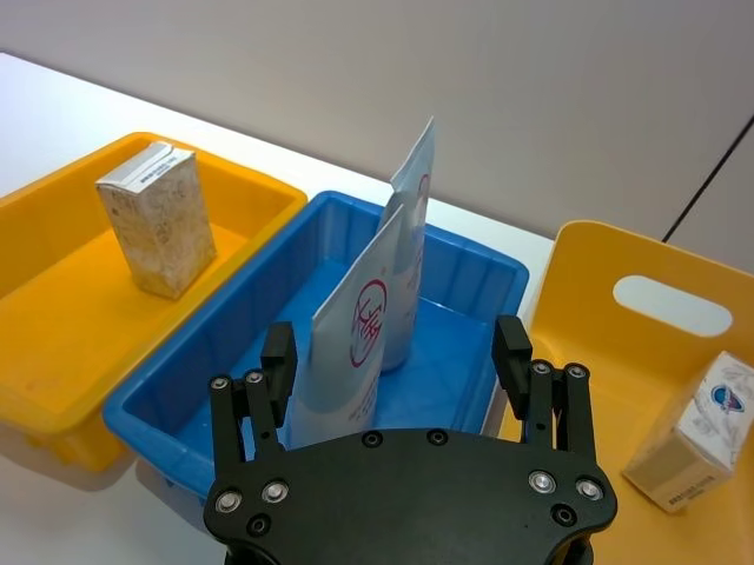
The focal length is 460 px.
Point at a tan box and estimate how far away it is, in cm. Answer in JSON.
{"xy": [153, 200], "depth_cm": 30.0}
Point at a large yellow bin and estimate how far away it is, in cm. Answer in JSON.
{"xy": [79, 324], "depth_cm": 33.0}
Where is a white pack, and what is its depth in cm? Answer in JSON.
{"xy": [412, 179], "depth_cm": 22.7}
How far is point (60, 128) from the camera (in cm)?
50.7
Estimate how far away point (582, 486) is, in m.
0.105
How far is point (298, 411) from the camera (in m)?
0.194
